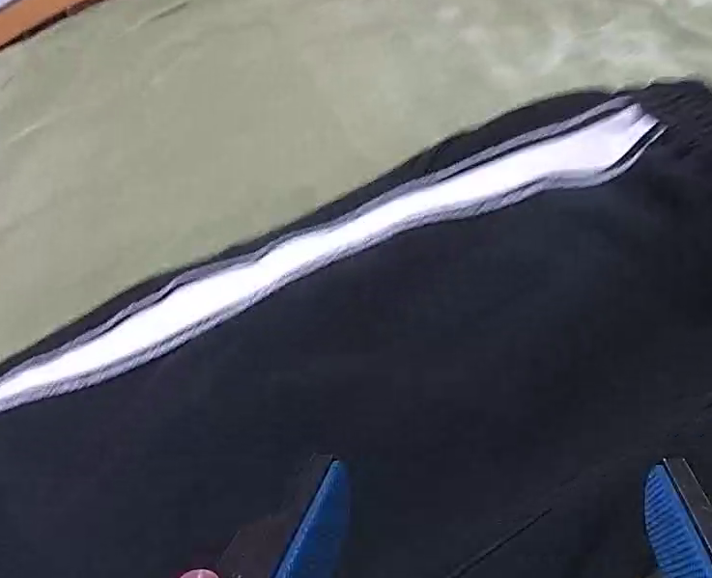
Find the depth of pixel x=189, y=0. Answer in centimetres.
76.9 centimetres

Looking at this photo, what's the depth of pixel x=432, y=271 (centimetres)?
25.3 centimetres

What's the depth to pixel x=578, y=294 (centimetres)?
21.7 centimetres

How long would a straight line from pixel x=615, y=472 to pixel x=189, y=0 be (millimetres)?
838 millimetres

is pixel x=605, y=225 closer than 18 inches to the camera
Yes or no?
yes

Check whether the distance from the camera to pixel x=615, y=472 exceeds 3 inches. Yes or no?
yes

